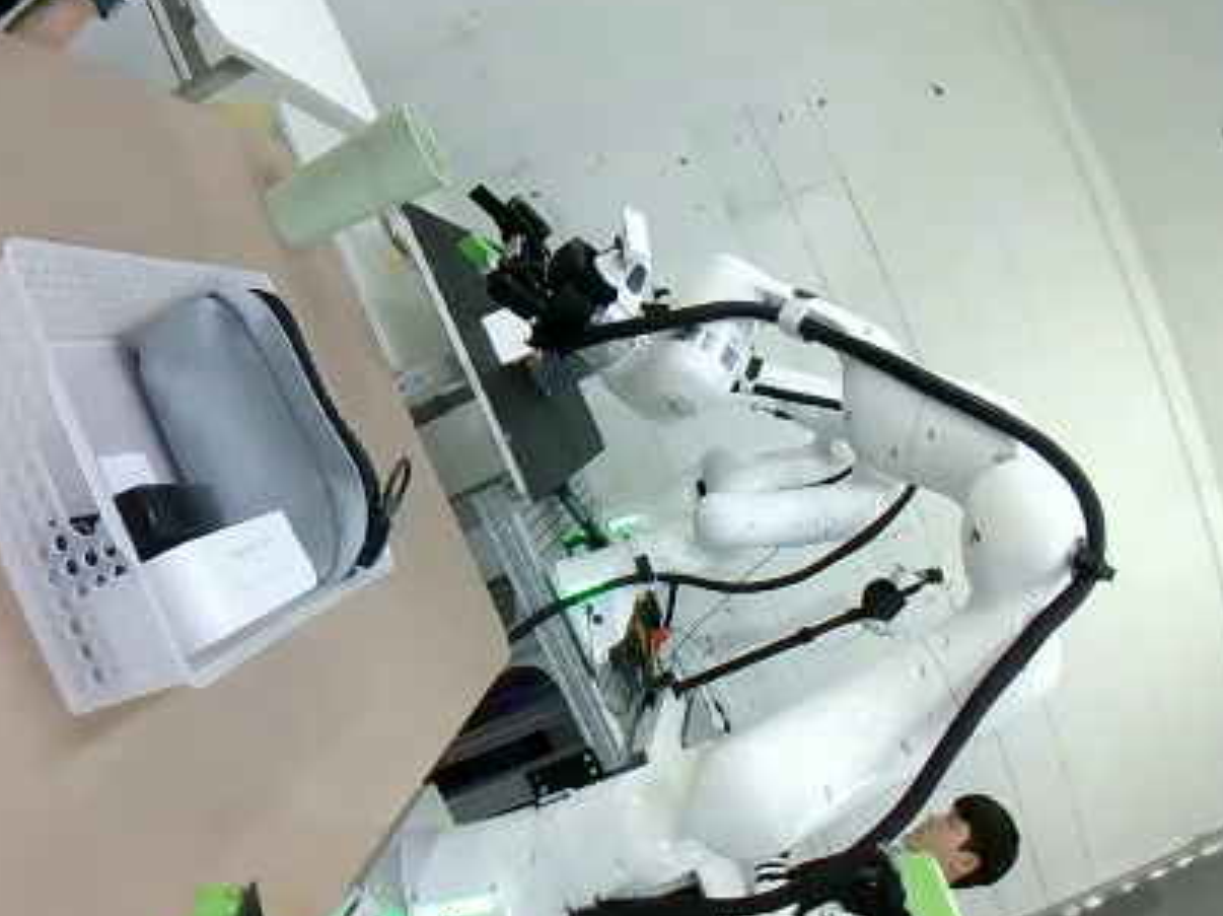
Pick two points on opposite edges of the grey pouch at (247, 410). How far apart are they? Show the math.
True span: about 19.6 cm
Opposite edges: (170, 312), (370, 565)
Span in the image = sqrt((370 - 170)^2 + (565 - 312)^2) = 323 px
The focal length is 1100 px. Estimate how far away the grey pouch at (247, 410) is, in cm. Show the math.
Depth = focal length * true span / span in the image = 1100 * 19.6 / 323 = 66.7 cm
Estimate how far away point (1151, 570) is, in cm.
311.6
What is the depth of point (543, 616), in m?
2.106
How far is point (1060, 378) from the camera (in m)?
3.097
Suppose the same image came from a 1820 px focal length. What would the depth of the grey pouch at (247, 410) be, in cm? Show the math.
Depth = focal length * true span / span in the image = 1820 * 19.6 / 323 = 110.4 cm
